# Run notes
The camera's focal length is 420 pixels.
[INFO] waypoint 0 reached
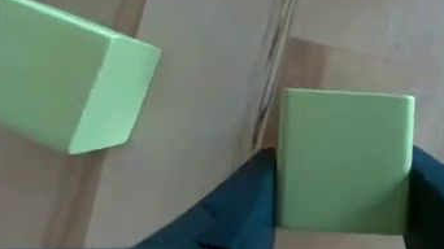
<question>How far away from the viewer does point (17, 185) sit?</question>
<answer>13.8 centimetres.</answer>
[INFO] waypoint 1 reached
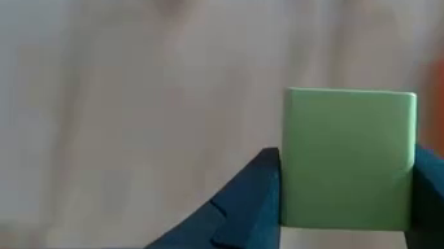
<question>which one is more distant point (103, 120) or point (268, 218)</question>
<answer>Point (103, 120).</answer>
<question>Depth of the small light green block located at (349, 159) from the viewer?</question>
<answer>8.7 centimetres.</answer>
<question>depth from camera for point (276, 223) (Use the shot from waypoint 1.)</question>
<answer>9.2 centimetres.</answer>
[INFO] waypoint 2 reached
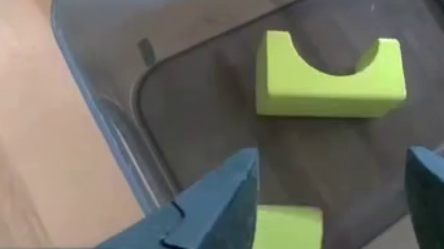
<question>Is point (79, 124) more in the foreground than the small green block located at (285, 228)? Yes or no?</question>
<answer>No.</answer>
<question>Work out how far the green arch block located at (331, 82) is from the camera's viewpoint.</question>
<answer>17.1 centimetres.</answer>
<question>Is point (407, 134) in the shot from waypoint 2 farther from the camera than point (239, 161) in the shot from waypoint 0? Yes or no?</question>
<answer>Yes.</answer>
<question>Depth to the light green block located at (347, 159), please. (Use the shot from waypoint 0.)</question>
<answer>8.8 centimetres.</answer>
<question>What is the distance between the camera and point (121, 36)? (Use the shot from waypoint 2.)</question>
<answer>16.2 centimetres.</answer>
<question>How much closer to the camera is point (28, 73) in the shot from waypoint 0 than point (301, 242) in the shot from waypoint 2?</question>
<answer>5.3 centimetres.</answer>
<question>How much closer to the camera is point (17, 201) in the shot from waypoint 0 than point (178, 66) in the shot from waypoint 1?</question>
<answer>2.2 centimetres.</answer>
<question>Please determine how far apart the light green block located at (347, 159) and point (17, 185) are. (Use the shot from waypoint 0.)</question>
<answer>10.0 centimetres.</answer>
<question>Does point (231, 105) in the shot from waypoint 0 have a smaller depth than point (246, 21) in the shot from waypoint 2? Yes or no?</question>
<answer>Yes.</answer>
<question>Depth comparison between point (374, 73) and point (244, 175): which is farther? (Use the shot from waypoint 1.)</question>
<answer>Point (374, 73).</answer>
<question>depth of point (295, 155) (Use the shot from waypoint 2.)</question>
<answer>19.4 centimetres.</answer>
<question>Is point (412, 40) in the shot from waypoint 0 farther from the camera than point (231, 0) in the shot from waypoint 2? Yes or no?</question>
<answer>No.</answer>
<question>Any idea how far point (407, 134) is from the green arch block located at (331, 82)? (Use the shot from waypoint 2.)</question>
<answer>6.0 centimetres.</answer>
